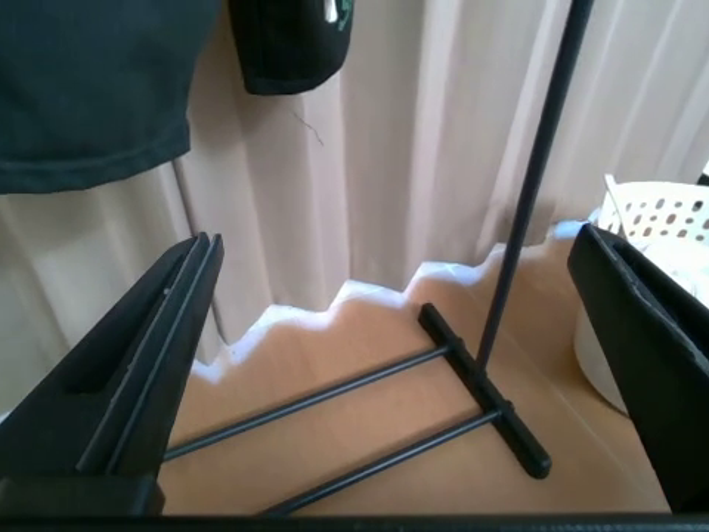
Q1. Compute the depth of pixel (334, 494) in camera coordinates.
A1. 0.78 metres

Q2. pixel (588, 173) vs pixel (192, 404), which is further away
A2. Pixel (588, 173)

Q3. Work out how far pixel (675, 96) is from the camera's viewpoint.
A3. 1.12 metres

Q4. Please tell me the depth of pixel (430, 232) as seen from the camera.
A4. 1.10 metres

